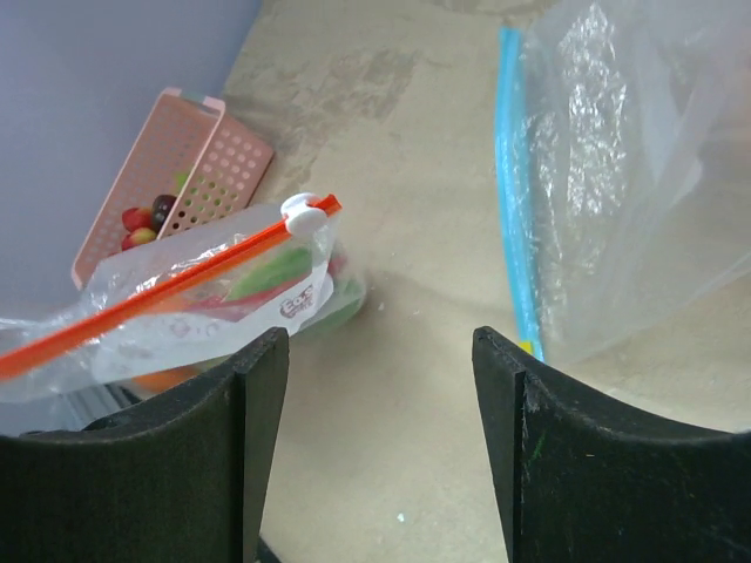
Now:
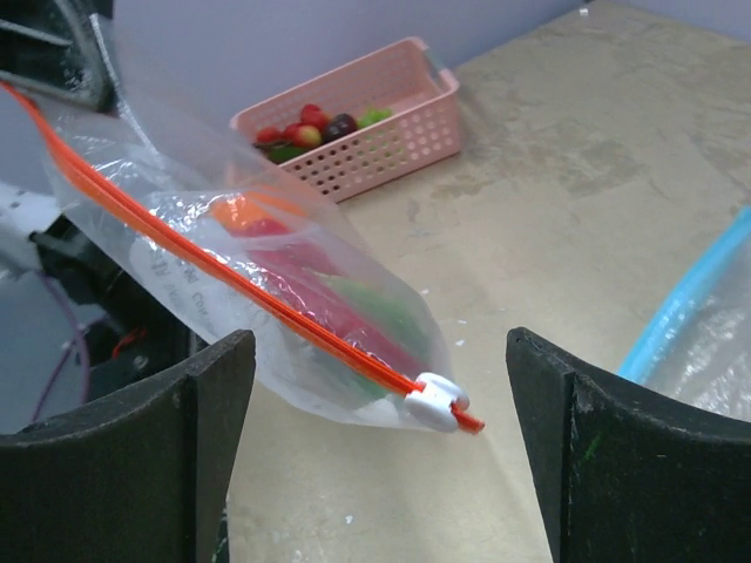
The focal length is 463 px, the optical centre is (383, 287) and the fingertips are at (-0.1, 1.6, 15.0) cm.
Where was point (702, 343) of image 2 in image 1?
[542, 161]
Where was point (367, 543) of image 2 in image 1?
[426, 526]
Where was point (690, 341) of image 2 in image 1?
[534, 167]
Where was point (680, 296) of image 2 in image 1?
[503, 136]
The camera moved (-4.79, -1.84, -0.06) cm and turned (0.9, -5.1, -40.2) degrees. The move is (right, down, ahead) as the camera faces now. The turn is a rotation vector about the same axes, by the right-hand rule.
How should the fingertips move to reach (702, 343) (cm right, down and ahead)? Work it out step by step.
Match in image 1: (542, 161)
Lens distortion: small
Corrected for the turn = (542, 161) rotated by (-0.9, 5.1, 40.2) degrees = (630, 315)
Shift in x = 630 - 702 = -72 px
Pixels from centre = 630 - 383 = 247 px
Depth = (focal length * move right - pixels from centre * move ahead) / shift = (463 * (-4.79) - 247 * (-0.06)) / (-72) = (-2217.77 - (-14.82)) / (-72) = -2202.95 / (-72) = 30.6 cm
Right of the camera ~ 21.4 cm
Down from the camera ~ 3.7 cm
Offset = (right, down, depth) - fingertips = (21.4, 3.7, 30.6) - (-0.1, 1.6, 15.0) = (21.5, 2.1, 15.6) cm
Would closing now pinch that exact spot? no
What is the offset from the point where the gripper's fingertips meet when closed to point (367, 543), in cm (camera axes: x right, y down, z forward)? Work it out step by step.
Match in image 1: (426, 526)
Lens distortion: small
Corrected for the turn = (426, 526) rotated by (-0.9, 5.1, 40.2) degrees = (297, 519)
Shift in x = 297 - 367 = -70 px
Pixels from centre = 297 - 383 = -86 px
Depth = (focal length * move right - pixels from centre * move ahead) / shift = (463 * (-4.79) - (-86) * (-0.06)) / (-70) = (-2217.77 - 5.16) / (-70) = -2222.93 / (-70) = 31.8 cm
Right of the camera ~ -1.1 cm
Down from the camera ~ 17.8 cm
Offset = (right, down, depth) - fingertips = (-1.1, 17.8, 31.8) - (-0.1, 1.6, 15.0) = (-1.0, 16.2, 16.8) cm
Would closing now pinch that exact spot? no
